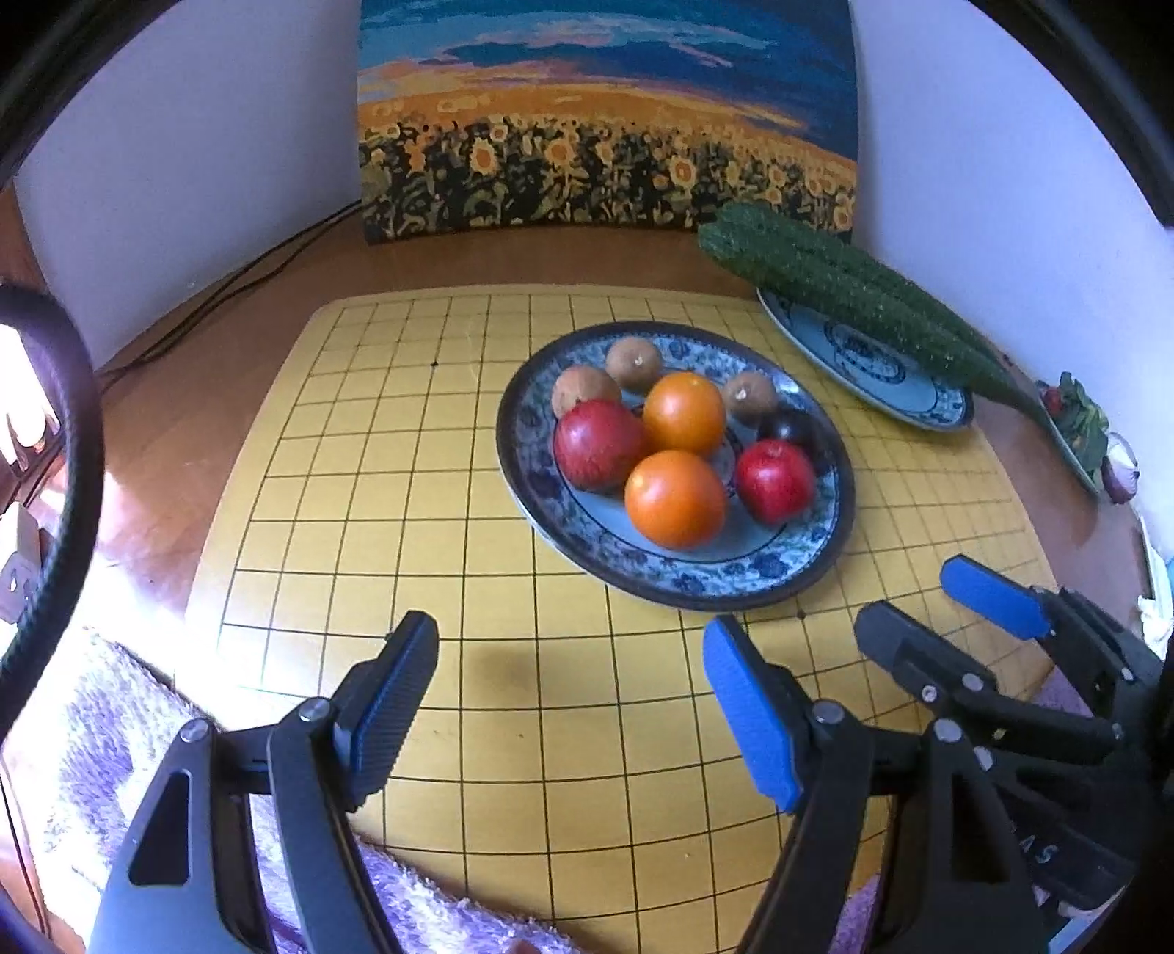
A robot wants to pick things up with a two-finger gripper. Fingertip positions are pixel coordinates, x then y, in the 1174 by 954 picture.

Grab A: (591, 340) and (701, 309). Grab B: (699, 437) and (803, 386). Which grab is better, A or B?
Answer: B

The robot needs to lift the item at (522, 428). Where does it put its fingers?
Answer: [[691, 379], [793, 454]]

